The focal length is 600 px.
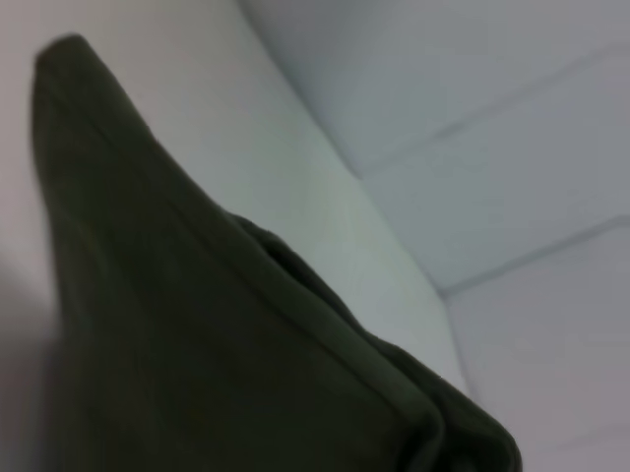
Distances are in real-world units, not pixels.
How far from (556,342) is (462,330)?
180 millimetres

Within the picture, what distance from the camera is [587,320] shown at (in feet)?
3.32

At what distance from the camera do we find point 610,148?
3.338 ft

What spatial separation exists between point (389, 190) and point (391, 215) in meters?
0.06

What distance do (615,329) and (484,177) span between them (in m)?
0.32

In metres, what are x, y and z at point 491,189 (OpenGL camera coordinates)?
(0.326, 0.090, -1.071)

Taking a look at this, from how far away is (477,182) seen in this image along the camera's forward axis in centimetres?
106.0

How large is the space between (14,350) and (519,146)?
0.90 m

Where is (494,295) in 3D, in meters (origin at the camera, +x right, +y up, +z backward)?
(0.356, -0.107, -1.153)

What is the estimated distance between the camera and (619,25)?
33.87 inches

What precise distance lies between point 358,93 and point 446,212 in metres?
0.31

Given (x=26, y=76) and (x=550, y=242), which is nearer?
(x=26, y=76)

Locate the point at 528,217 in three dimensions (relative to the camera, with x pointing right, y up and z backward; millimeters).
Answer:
(408, 41, -1121)

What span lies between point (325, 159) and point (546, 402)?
52.7cm

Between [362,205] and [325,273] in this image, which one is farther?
[362,205]

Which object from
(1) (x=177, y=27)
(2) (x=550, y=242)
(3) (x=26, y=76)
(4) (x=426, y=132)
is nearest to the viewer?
(3) (x=26, y=76)

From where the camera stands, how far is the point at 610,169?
1048mm

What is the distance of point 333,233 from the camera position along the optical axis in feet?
2.68

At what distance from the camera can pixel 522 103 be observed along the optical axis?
95.1cm

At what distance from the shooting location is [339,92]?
36.56 inches

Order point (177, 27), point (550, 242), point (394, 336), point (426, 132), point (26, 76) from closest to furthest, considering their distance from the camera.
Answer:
1. point (26, 76)
2. point (177, 27)
3. point (394, 336)
4. point (426, 132)
5. point (550, 242)

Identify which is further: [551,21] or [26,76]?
[551,21]

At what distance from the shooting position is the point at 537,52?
889 mm
